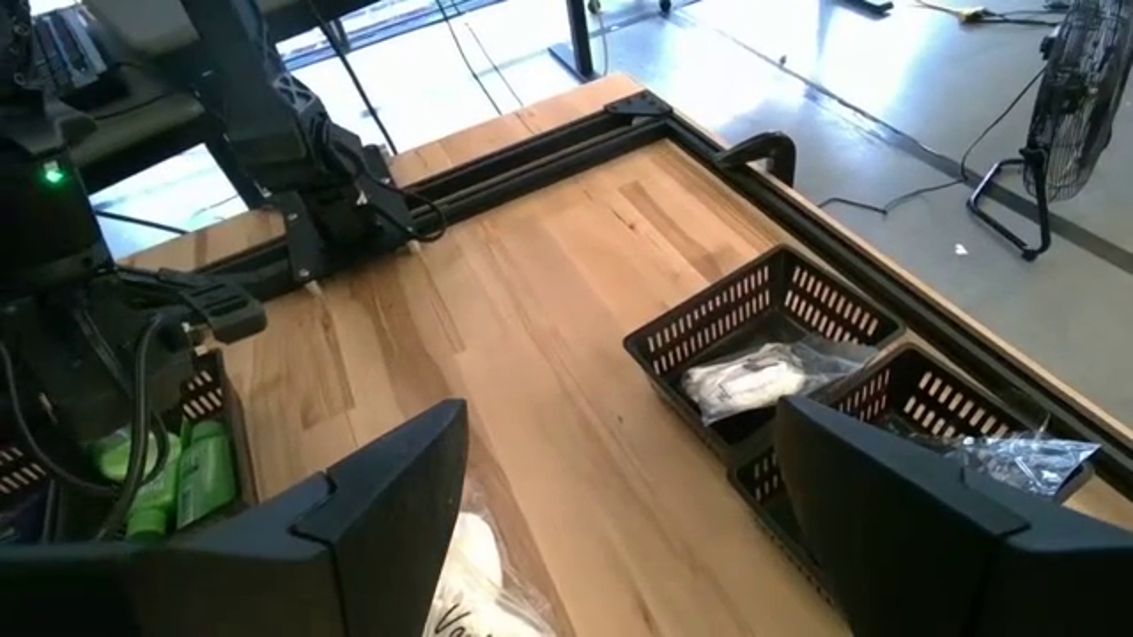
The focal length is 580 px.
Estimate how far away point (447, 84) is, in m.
2.762
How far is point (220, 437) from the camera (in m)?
0.429
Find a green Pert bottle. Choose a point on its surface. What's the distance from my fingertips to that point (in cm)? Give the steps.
Where the fingertips would meet: pixel (633, 416), depth ≈ 10.9 cm
Green Pert bottle: pixel (206, 471), depth ≈ 40.3 cm
Ahead = object depth - fingertip depth = 40.3 - 10.9 = 29.4 cm
Right of the fingertips ≈ -27.5 cm
Down from the fingertips ≈ 9.0 cm
Straight-line distance = sqrt(ahead^2 + right^2 + down^2) = sqrt(29.4^2 + (-27.5)^2 + 9.0^2) = 41.3 cm
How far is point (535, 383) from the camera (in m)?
0.451
